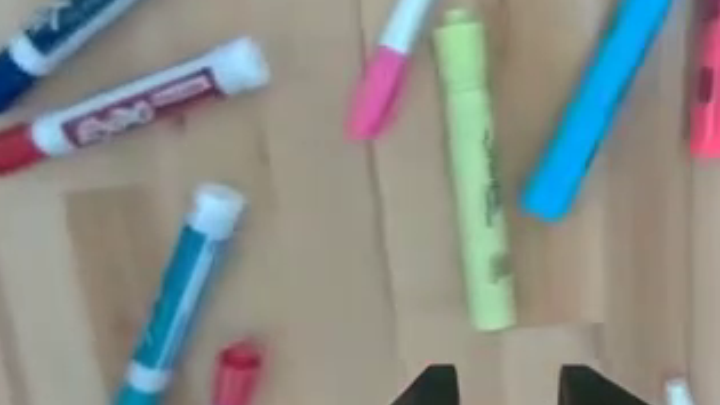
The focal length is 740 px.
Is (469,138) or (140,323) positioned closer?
(469,138)

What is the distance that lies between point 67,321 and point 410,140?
0.169 meters

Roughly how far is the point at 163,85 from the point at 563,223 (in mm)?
162

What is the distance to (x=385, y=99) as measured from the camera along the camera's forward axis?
11.25 inches

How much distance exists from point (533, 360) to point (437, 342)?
41 millimetres

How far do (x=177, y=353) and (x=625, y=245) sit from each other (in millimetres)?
191

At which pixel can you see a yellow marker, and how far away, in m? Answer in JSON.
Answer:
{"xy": [474, 170], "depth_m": 0.277}

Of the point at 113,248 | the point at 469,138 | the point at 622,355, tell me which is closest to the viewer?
the point at 469,138

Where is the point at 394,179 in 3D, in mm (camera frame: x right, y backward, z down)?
(14, -298, -9)

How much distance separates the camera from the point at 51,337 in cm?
33.5

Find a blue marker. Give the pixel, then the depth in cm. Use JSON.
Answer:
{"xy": [616, 58], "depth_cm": 26.2}

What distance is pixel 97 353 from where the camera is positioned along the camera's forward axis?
1.093 feet

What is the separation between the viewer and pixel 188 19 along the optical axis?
0.299 meters

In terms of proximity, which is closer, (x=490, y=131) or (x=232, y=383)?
(x=490, y=131)

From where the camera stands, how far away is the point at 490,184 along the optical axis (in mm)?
277

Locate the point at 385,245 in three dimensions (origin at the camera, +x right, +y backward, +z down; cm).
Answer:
(1.1, -30.4, 1.8)

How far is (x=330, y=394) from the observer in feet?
1.051

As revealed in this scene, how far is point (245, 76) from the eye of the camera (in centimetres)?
28.5

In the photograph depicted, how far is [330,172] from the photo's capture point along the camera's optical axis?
30.2 cm
